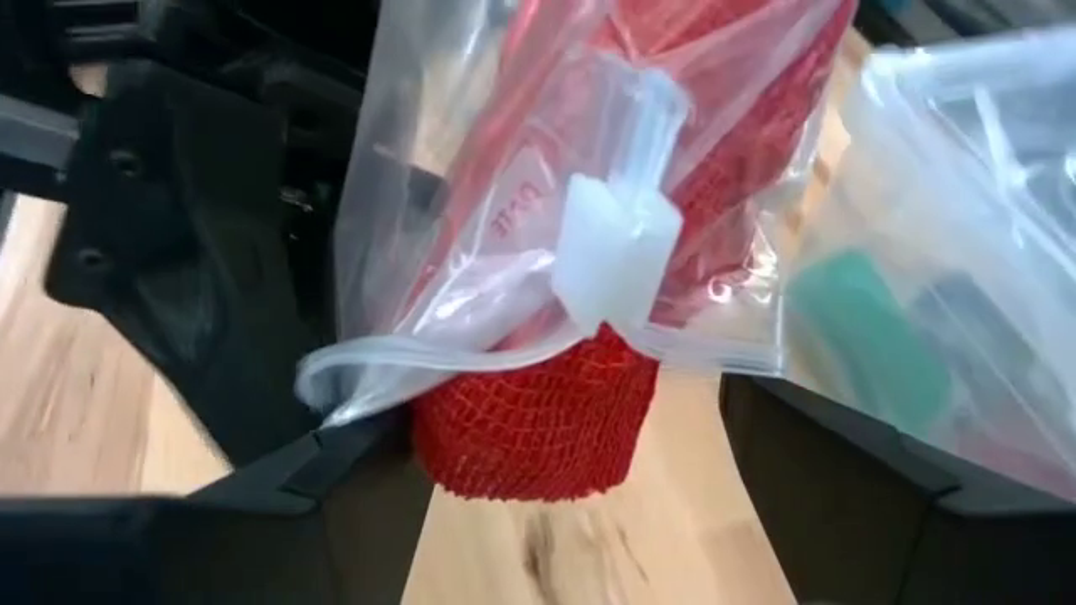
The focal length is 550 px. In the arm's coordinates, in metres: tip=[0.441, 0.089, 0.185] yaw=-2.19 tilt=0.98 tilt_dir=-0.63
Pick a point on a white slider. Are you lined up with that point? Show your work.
White slider: at (614, 252)
Where the gripper would land if lowered straight down: (588, 392)
Gap right in the picture ≈ 0.000 m
Gap up in the picture ≈ 0.001 m
Picture right, in the arm's axes = (cos(yaw), sin(yaw)) = (cos(-2.19), sin(-2.19)) = (-0.580, -0.814)
Picture up, in the arm's axes = (-sin(yaw), cos(yaw)) = (0.814, -0.580)
Move = gap right · picture right + gap up · picture up = 0.000 · (-0.580, -0.814) + 0.001 · (0.814, -0.580) = (0.001, -0.001) m
Target = tip + move = (0.441, 0.089) + (0.001, -0.001) = (0.442, 0.088) m
Distance to move = √(0.001² + (-0.001)²) = 0.001 m
Lined up (within 0.02 m)? 0.001 < 0.02, so yes
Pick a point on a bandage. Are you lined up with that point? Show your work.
Bandage: at (564, 395)
Where the gripper would land if lowered straight down: (588, 392)
Gap right in the picture ≈ -0.006 m
Gap up in the picture ≈ -0.009 m
Picture right, in the arm's axes = (cos(yaw), sin(yaw)) = (cos(-2.19), sin(-2.19)) = (-0.580, -0.814)
Picture up, in the arm's axes = (-sin(yaw), cos(yaw)) = (0.814, -0.580)
Move = gap right · picture right + gap up · picture up = -0.006 · (-0.580, -0.814) + (-0.009) · (0.814, -0.580) = (-0.004, 0.010) m
Target = tip + move = (0.441, 0.089) + (-0.004, 0.010) = (0.437, 0.099) m
Distance to move = √((-0.004)² + 0.010²) = 0.011 m
Lined up (within 0.02 m)? 0.011 < 0.02, so yes
